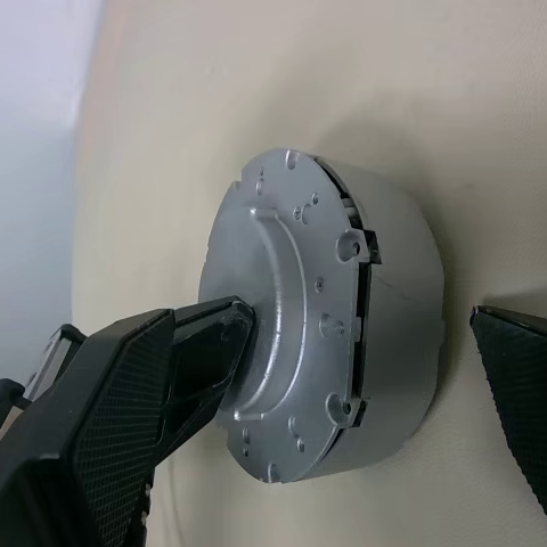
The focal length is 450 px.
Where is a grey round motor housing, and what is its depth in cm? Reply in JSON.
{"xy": [318, 242], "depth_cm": 9.5}
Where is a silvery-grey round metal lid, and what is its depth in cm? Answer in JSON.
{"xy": [288, 251], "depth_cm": 11.2}
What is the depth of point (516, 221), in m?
0.094
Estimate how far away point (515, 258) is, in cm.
9.4
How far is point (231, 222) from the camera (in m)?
0.126
